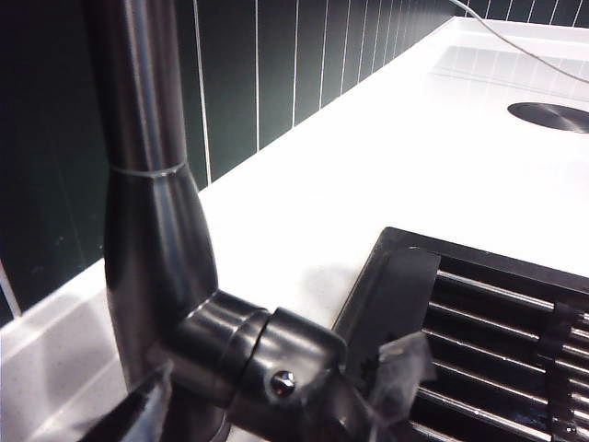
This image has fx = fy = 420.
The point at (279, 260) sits 13 inches from the camera.
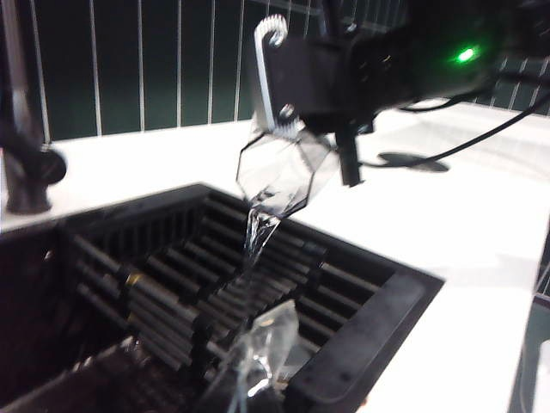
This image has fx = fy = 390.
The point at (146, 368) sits 21 inches from the camera.
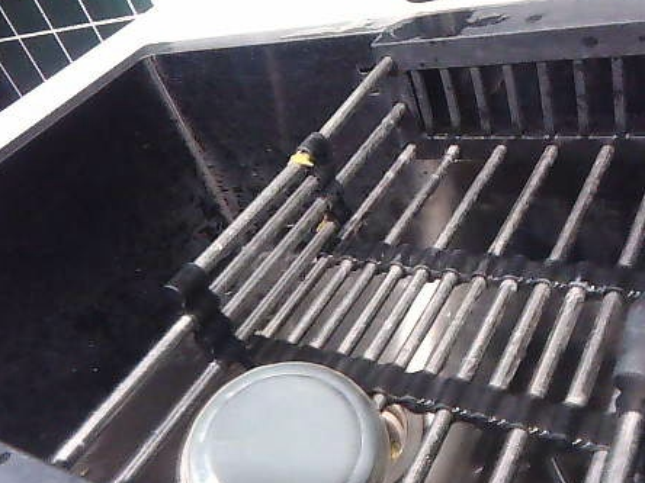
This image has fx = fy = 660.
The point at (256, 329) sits 13 inches from the camera.
